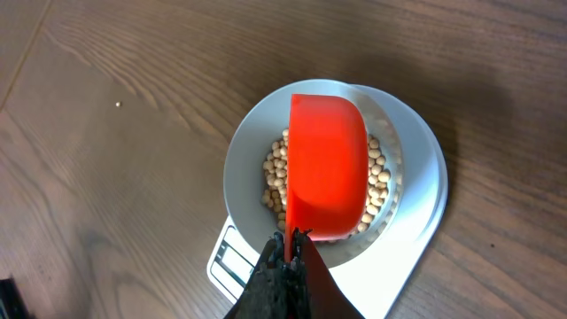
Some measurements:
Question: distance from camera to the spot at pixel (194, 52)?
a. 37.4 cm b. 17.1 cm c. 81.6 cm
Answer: a. 37.4 cm

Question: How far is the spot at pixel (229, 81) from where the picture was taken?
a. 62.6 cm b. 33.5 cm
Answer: b. 33.5 cm

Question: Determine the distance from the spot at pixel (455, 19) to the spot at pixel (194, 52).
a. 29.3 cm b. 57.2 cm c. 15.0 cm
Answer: a. 29.3 cm

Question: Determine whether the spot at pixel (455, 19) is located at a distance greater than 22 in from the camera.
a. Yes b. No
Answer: b. No

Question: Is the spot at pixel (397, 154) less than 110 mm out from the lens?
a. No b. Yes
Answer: a. No

